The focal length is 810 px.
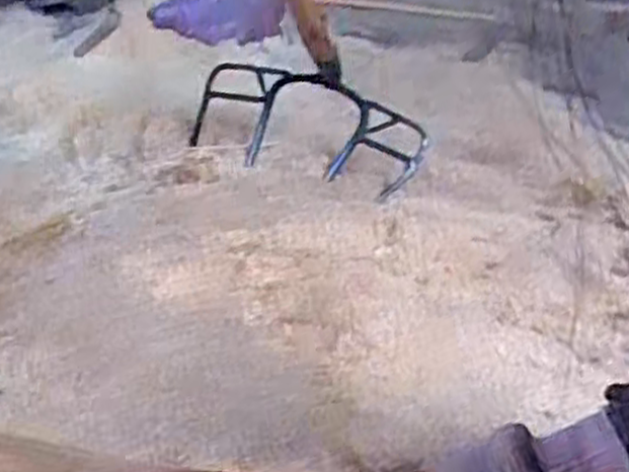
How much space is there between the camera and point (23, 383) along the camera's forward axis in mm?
685

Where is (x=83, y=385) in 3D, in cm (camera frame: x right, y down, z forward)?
(-20.0, 13.0, 69.3)

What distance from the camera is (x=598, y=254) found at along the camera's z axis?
3.234ft

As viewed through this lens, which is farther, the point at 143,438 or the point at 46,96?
the point at 46,96

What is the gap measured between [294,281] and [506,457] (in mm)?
385

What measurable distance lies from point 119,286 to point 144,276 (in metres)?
0.028

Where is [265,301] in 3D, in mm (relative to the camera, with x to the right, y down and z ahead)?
(-48, 65, 801)

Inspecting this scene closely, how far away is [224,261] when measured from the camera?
0.837 meters

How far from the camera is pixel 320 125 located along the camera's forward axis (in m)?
1.312

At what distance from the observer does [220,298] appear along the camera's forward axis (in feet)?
2.596

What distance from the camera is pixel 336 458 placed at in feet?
2.093

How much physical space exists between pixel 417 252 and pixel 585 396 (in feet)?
0.814

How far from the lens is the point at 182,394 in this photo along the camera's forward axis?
0.694m

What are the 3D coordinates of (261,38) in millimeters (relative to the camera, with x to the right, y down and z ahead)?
(-109, -407, 1662)

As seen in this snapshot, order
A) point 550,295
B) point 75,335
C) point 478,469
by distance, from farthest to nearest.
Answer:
point 550,295
point 75,335
point 478,469

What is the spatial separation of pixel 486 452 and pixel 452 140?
90.4 cm

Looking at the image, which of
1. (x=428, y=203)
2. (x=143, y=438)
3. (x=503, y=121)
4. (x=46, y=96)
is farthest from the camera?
(x=503, y=121)

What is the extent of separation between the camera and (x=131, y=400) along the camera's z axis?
683mm

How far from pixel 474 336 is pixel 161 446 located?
333 millimetres

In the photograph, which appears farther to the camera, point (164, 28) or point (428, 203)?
point (164, 28)

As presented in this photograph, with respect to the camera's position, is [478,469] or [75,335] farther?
[75,335]

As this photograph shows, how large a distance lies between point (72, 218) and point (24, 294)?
14.1 cm

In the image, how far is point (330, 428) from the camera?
0.671 m
